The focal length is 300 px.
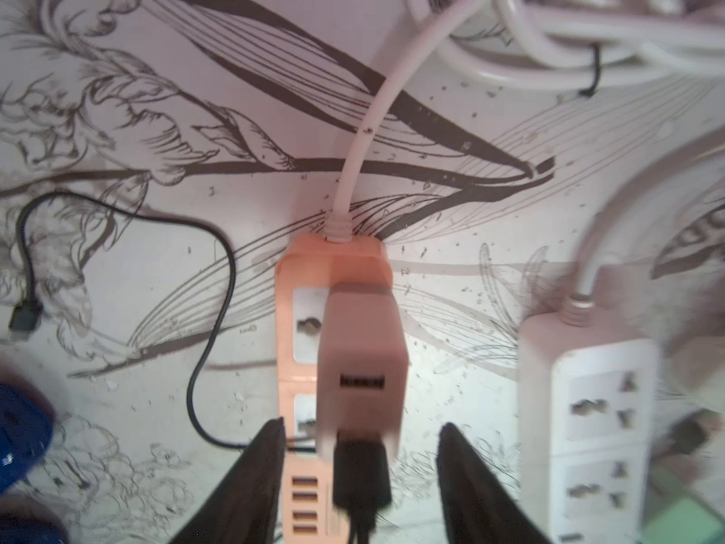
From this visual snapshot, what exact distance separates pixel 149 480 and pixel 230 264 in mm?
150

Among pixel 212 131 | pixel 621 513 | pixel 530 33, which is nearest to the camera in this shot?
pixel 530 33

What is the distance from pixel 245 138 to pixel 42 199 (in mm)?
102

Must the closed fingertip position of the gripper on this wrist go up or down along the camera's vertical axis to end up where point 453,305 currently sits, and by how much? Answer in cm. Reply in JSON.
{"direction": "up", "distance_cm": 3.2}

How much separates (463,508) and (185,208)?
0.506 ft

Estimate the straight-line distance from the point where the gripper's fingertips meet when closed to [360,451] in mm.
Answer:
12

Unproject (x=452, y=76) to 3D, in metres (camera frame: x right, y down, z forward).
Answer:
(0.039, -0.080, 0.131)

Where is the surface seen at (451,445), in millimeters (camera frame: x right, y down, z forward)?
(24, 44, 84)

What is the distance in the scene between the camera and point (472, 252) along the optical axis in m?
0.154

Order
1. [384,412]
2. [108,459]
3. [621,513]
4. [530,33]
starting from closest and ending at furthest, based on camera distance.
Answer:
[384,412]
[530,33]
[621,513]
[108,459]

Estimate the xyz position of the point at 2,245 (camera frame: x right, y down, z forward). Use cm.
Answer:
(-17.8, -1.2, 15.0)

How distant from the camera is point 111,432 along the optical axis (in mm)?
184

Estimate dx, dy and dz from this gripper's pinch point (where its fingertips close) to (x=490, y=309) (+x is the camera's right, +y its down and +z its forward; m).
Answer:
(0.068, -0.030, 0.067)

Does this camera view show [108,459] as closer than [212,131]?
No

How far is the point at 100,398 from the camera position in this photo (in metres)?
0.177

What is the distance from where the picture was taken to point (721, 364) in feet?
0.482

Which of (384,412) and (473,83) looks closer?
(384,412)

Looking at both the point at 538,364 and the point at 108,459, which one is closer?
the point at 538,364

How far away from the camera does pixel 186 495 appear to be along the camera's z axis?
0.653 feet

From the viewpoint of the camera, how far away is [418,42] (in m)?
0.116

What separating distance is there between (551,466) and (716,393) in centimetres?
8.6

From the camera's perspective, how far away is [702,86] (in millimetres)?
134

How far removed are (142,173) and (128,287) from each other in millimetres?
56

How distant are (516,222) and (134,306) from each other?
200 millimetres

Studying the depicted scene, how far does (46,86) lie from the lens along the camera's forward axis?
0.427 feet

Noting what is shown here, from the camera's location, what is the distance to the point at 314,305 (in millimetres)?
128

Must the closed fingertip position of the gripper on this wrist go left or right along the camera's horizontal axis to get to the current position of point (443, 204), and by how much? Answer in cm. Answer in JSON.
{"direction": "right", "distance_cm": 3.9}
